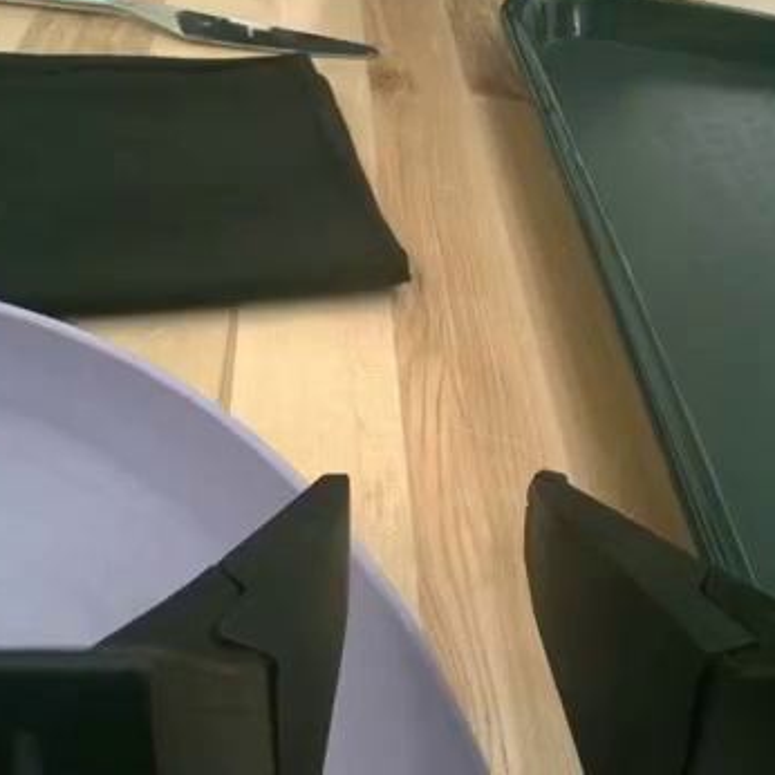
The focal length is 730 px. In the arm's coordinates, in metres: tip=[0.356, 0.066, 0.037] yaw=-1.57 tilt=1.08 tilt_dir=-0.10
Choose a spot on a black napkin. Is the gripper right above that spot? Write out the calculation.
Black napkin: pixel (54, 182)
Where the gripper would land: (399, 572)
Offset right in the picture ≈ -0.097 m
Offset up in the picture ≈ 0.127 m
Picture right, in the arm's axes = (cos(yaw), sin(yaw)) = (cos(-1.57), sin(-1.57)) = (0.001, -1.000)
Picture up, in the arm's axes = (-sin(yaw), cos(yaw)) = (1.000, 0.001)
Move = offset right × picture right + offset up × picture up = -0.097 × (0.001, -1.000) + 0.127 × (1.000, 0.001) = (0.127, 0.097) m
New position = tip + move = (0.356, 0.066) + (0.127, 0.097) = (0.483, 0.163) m
Length of the move = √(0.127² + 0.097²) = 0.160 m
Lined up (within 0.02 m)? 0.160 ≥ 0.02, so no
